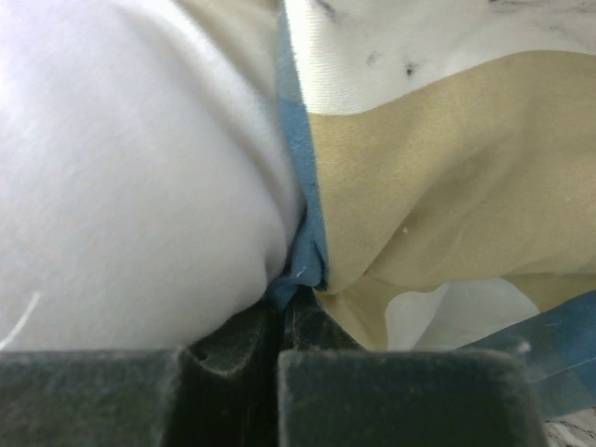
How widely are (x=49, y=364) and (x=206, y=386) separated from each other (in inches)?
0.58

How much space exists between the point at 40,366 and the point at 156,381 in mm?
10

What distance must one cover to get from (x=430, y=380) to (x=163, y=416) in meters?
0.021

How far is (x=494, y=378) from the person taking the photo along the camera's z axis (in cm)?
3.2

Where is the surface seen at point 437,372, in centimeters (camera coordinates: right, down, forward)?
(1.1, 1.2, 3.2)

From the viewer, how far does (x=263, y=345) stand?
0.267 feet

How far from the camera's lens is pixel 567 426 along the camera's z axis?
0.714 feet

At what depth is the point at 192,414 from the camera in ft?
0.123

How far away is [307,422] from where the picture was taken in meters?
0.030

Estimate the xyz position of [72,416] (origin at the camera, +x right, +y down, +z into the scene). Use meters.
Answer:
(-0.017, 0.015, 0.031)

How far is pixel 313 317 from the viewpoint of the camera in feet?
0.312

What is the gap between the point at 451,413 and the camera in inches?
1.18

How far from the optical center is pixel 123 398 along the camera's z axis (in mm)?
31

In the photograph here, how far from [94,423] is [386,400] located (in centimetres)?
2.2

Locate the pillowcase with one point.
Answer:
(465, 168)
